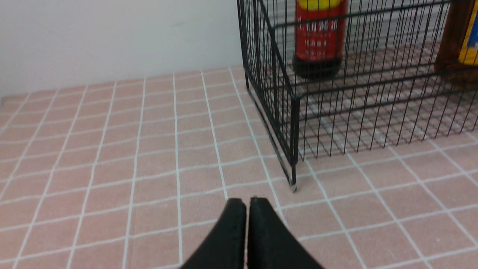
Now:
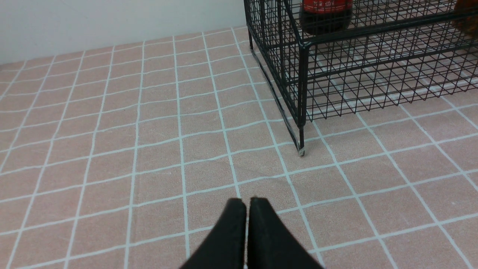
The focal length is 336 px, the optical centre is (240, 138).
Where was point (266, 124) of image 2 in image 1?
[260, 160]
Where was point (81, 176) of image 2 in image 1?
[79, 206]
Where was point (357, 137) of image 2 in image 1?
[347, 174]
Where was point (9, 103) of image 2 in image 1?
[11, 133]
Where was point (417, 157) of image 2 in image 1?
[403, 195]
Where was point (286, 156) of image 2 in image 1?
[279, 191]
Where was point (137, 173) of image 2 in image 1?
[134, 204]
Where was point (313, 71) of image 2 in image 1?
[305, 112]
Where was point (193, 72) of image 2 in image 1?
[191, 108]
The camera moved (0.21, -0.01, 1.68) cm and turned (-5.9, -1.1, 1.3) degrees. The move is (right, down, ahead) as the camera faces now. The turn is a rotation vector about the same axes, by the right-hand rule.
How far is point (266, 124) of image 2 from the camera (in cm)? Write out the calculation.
Same point in image 1: (260, 160)
Lens distortion: small
Without the rotation = (260, 160) rotated by (5.9, 1.1, -1.3) degrees = (267, 125)
Disparity in x = 267 - 266 = 1 px, too small to triangulate
Depth ≈ 37.3 cm
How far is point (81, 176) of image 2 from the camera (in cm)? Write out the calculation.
Same point in image 1: (79, 206)
Lens distortion: small
Without the rotation = (79, 206) rotated by (5.9, 1.1, -1.3) degrees = (90, 174)
Disparity in x = 90 - 81 = 9 px, too small to triangulate
Depth ≈ 34.3 cm
